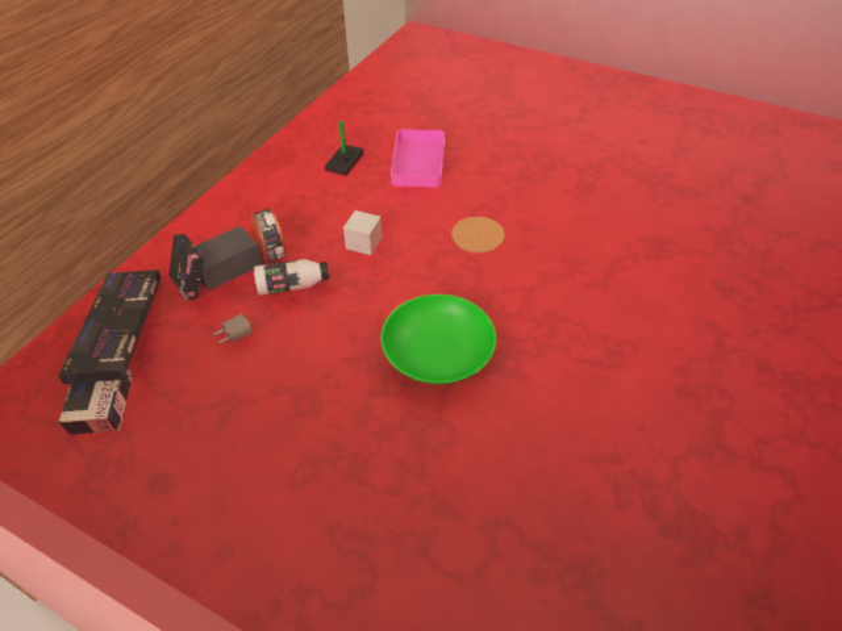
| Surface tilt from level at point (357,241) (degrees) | 90 deg |
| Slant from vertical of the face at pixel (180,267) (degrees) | 23 deg |
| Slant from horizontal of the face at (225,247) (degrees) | 0 deg |
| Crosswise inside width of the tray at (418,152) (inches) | 3.6 inches |
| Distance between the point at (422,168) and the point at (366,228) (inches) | 9.8 inches |
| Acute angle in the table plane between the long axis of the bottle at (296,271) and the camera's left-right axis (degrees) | 12 deg |
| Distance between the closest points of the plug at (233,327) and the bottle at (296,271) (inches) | 1.9 inches |
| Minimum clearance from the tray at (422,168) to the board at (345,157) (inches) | 2.5 inches |
